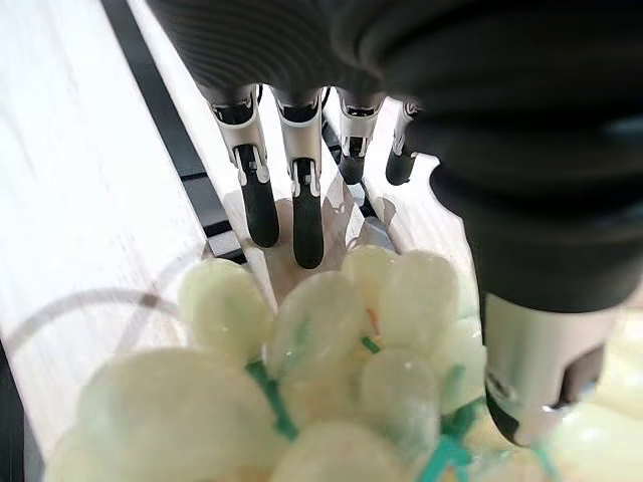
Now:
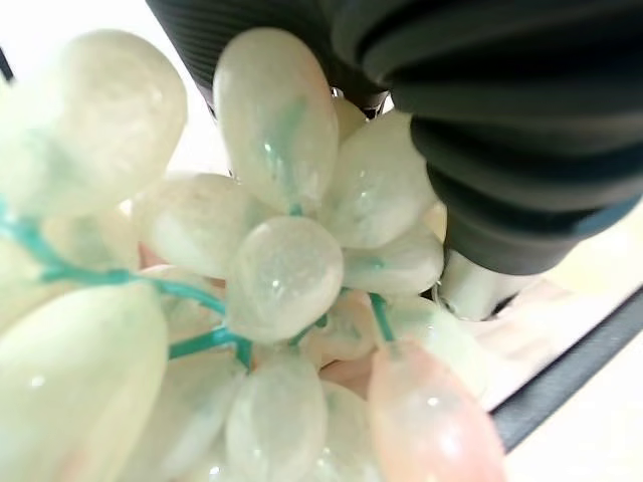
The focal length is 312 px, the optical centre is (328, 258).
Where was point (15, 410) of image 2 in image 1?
out of view
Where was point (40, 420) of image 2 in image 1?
out of view
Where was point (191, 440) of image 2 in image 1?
out of view
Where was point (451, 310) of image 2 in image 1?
on the gripper
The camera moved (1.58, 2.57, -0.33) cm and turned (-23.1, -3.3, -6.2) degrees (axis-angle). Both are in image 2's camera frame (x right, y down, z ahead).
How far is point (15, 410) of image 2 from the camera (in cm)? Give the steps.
Same point in image 1: out of view, so can't triangulate
Depth by eye ≈ 5.2 cm
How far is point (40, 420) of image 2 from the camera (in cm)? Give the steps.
Same point in image 1: out of view, so can't triangulate
Depth by eye ≈ 5.3 cm
